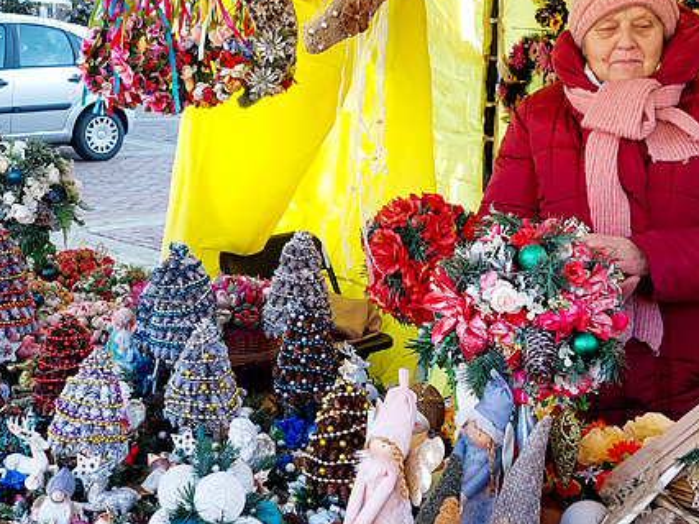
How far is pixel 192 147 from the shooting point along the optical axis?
489 cm

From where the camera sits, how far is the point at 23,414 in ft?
8.02

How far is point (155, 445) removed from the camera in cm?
226

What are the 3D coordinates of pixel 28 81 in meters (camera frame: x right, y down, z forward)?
(-3.48, -1.97, 10.48)

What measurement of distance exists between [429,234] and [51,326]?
1.31 m

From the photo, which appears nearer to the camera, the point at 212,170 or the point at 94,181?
the point at 212,170

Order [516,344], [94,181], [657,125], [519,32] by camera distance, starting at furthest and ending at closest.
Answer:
[94,181] → [519,32] → [657,125] → [516,344]

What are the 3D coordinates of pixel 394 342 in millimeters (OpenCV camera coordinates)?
(212, 365, 4560)

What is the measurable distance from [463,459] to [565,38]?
1208 mm

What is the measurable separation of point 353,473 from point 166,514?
1.32 feet

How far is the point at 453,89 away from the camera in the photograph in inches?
212

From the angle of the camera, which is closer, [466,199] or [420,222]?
[420,222]

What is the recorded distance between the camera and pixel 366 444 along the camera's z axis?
179cm

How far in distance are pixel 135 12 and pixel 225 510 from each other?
144 centimetres

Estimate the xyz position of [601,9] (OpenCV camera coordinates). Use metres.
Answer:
(0.58, -0.58, 2.19)

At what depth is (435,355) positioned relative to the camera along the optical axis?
1.49m

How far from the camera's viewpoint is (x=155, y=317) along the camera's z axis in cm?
232

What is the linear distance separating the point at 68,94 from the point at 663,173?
980 cm

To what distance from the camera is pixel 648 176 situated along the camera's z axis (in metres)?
2.19

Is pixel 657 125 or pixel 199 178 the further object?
pixel 199 178

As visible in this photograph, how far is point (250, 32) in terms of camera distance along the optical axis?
2509mm

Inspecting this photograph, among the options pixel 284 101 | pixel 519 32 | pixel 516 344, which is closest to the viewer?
pixel 516 344

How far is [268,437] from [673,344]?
36.0 inches
